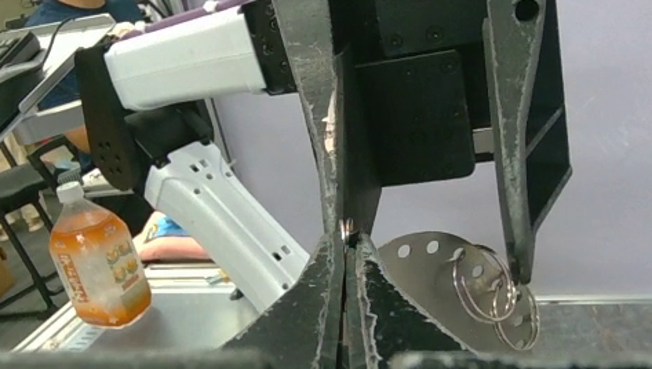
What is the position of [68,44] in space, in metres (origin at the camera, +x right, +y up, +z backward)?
(-0.239, 0.130, -0.562)

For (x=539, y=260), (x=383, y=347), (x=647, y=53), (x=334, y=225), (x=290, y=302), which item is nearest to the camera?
(x=383, y=347)

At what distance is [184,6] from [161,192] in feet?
1.073

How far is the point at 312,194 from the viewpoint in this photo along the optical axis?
80.6 cm

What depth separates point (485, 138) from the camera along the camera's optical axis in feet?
0.736

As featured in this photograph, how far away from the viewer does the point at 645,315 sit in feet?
2.004

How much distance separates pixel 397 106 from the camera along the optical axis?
22.0cm

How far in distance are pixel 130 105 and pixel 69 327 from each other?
0.504 metres

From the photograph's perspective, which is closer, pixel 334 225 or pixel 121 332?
pixel 334 225

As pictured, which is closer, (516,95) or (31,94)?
(516,95)

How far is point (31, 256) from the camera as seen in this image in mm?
2938

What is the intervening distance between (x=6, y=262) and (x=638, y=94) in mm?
2927

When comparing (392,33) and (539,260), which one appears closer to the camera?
(392,33)

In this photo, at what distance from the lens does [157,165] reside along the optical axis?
495 millimetres

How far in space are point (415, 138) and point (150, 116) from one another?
33.1cm

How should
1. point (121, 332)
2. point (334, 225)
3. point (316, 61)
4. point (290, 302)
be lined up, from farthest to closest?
point (121, 332)
point (316, 61)
point (334, 225)
point (290, 302)

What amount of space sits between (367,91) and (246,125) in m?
0.589

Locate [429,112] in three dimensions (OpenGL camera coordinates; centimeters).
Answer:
(3.9, 2.7, -21.9)

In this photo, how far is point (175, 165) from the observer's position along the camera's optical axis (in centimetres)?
49.6

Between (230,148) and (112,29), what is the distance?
11.36 inches

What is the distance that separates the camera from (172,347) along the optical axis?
2.467ft

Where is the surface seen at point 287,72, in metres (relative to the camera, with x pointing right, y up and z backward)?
(-0.022, 0.064, -0.342)

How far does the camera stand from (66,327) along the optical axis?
0.857 m
